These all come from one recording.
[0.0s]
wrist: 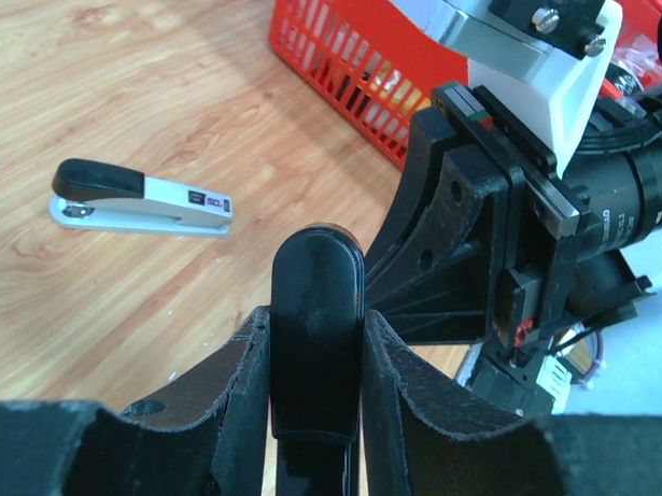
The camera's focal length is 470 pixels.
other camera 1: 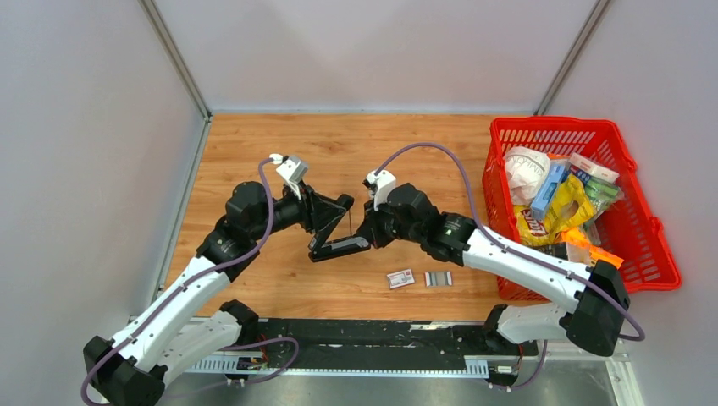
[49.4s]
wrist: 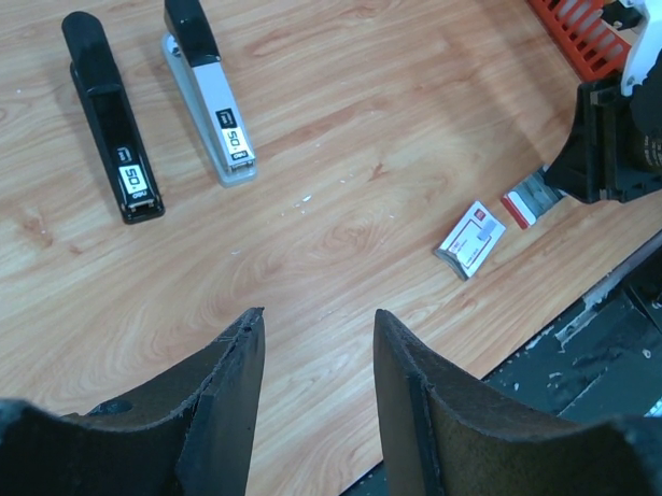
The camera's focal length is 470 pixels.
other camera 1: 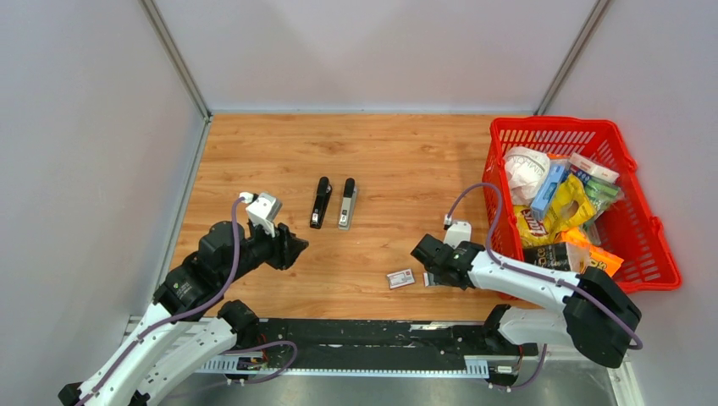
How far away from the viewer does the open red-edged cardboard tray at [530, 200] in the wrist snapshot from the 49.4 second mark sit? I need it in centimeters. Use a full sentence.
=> The image puts the open red-edged cardboard tray at [530, 200] in the wrist snapshot from the 49.4 second mark at a depth of 46.3 cm.
